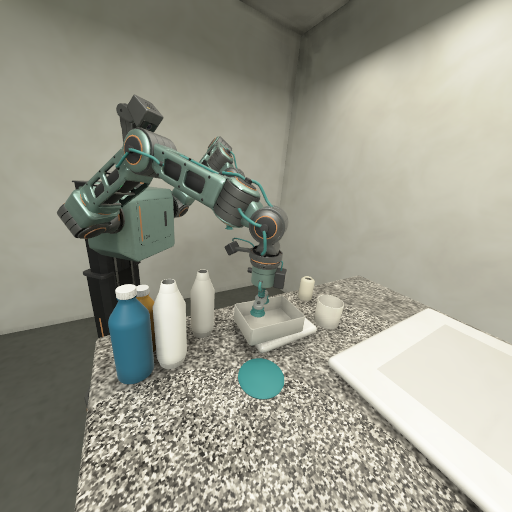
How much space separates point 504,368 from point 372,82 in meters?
1.945

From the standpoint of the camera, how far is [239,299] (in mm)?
2567

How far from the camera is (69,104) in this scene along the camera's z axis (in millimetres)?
1506

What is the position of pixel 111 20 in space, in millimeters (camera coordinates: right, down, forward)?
(-1000, -1629, 1476)

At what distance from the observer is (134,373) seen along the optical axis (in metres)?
0.459

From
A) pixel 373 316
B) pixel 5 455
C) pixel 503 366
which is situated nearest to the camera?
pixel 503 366

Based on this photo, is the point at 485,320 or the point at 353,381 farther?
the point at 485,320

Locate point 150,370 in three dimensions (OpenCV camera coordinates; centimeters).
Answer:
(-24.3, 26.3, 49.1)

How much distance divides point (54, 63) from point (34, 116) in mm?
370

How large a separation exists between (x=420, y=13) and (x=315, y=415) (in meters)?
2.251

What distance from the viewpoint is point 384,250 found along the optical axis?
5.492 ft

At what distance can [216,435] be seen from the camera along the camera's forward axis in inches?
15.46

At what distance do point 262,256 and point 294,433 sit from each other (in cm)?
34.3

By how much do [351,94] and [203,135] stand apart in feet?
4.352

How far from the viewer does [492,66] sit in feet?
3.649

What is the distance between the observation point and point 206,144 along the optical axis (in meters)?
2.049

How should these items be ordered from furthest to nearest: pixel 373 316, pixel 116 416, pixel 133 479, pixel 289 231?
pixel 289 231 → pixel 373 316 → pixel 116 416 → pixel 133 479

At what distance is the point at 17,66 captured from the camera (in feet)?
4.394

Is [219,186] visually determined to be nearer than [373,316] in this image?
Yes

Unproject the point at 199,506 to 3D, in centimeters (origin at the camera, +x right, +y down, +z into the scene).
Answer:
(-8.1, 36.0, 30.7)

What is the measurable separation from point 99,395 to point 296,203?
2351 mm

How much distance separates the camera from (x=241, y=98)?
6.801 ft

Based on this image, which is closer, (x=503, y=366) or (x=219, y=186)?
(x=219, y=186)
